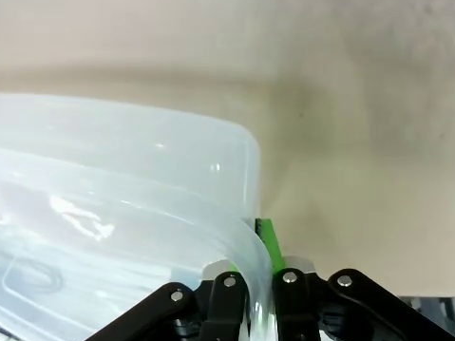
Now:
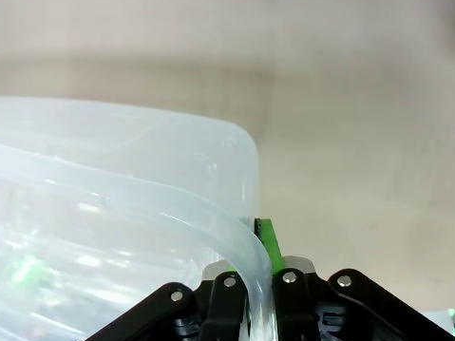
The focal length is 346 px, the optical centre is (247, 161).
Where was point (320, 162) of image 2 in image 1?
[75, 65]
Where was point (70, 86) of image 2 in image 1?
out of view
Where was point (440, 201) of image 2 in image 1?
[256, 127]
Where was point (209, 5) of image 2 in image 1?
out of view
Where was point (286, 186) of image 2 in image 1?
[48, 98]
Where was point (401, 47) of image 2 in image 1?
out of view
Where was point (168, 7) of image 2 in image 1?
out of view
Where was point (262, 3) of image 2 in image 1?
out of view
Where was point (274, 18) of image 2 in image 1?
out of view
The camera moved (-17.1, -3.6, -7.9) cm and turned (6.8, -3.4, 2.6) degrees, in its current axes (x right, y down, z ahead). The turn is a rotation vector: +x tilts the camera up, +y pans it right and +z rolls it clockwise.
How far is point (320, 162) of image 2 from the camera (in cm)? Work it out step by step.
Same point in image 1: (75, 65)
Lens distortion: too large to triangulate
Depth ≈ 30.1 cm
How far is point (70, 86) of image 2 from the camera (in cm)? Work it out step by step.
Same point in image 1: out of view, so can't triangulate
Depth ≈ 29.6 cm
